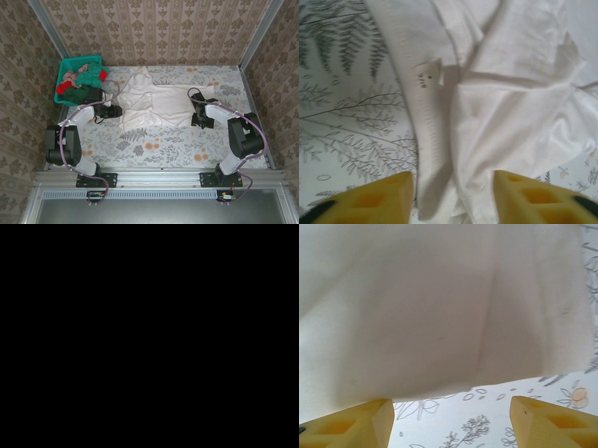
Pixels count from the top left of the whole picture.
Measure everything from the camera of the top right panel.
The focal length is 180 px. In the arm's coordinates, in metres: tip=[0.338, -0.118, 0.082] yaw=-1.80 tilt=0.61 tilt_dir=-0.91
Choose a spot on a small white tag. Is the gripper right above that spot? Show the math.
Small white tag: at (430, 75)
Going straight down, the gripper lands at: (421, 153)
Gap right in the picture ≈ 0.008 m
Gap up in the picture ≈ 0.067 m
Picture right, in the arm's axes = (cos(yaw), sin(yaw)) = (cos(-1.80), sin(-1.80)) = (-0.227, -0.974)
Picture up, in the arm's axes = (-sin(yaw), cos(yaw)) = (0.974, -0.227)
Move = gap right * picture right + gap up * picture up = 0.008 * (-0.227, -0.974) + 0.067 * (0.974, -0.227) = (0.063, -0.023) m
Goal = tip + move = (0.338, -0.118) + (0.063, -0.023) = (0.401, -0.141) m
Distance to move = sqrt(0.063^2 + (-0.023)^2) = 0.067 m
Lined up (within 0.02 m)? 0.067 >= 0.02, so no
